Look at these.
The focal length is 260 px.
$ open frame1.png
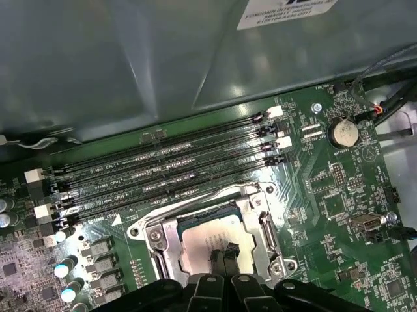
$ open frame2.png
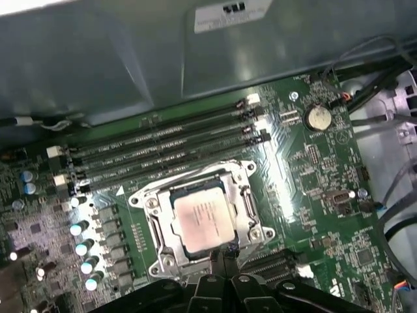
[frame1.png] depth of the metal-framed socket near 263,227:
0.174 m
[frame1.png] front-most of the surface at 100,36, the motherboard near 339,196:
the surface at 100,36
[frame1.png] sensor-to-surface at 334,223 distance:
0.189 m
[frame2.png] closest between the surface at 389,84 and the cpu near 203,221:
the cpu near 203,221
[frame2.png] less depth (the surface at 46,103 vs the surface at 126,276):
the surface at 46,103
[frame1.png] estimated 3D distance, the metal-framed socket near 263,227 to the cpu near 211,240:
0.037 m
